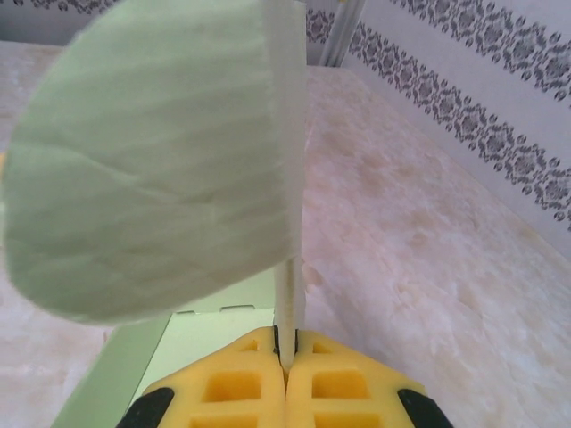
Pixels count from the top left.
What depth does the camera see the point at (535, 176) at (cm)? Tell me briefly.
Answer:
Close to 54.6 cm.
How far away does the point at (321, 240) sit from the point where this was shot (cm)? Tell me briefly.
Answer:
Close to 41.0 cm.
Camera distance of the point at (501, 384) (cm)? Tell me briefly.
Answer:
I'd estimate 33.6 cm.
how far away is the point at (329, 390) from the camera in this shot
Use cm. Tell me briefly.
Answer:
The camera is 7.1 cm from the point at (329, 390).
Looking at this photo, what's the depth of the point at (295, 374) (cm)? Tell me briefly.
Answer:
6.8 cm.
